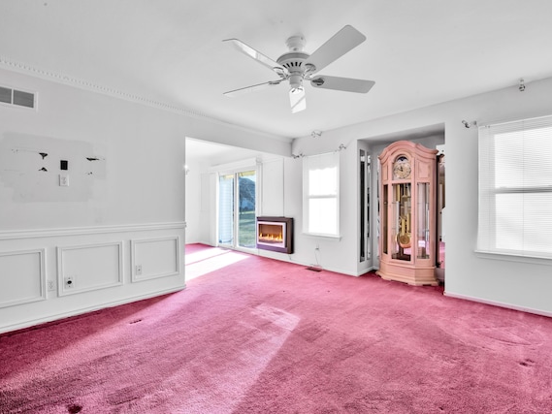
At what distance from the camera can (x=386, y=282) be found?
421 centimetres

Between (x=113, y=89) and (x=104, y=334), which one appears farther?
(x=113, y=89)

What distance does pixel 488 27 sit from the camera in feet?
6.74

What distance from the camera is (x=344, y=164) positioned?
187 inches

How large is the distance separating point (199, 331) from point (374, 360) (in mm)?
1574

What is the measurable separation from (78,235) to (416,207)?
4.48 metres

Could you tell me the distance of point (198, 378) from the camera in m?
1.90

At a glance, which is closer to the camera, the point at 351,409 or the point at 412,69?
the point at 351,409

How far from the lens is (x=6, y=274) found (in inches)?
101

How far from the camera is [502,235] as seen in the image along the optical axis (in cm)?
318

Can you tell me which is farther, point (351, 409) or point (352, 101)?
point (352, 101)

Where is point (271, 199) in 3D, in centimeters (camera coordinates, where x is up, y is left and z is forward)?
(18, 11, 616)

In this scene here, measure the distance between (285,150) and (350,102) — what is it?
210 centimetres

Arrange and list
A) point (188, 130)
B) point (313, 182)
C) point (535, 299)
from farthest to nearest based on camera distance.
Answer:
1. point (313, 182)
2. point (188, 130)
3. point (535, 299)

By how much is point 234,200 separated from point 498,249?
555 centimetres

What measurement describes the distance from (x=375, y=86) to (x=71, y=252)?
3817mm

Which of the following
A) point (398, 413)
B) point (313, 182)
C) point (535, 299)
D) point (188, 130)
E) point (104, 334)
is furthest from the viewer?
point (313, 182)

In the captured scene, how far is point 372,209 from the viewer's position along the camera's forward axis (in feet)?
16.2

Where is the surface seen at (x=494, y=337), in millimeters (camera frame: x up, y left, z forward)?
(-1181, -1971, 2477)

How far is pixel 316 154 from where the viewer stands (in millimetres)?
5102

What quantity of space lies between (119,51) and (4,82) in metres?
1.24

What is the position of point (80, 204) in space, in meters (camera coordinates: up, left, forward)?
(0.03, 2.15, 3.00)

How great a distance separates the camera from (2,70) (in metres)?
2.56
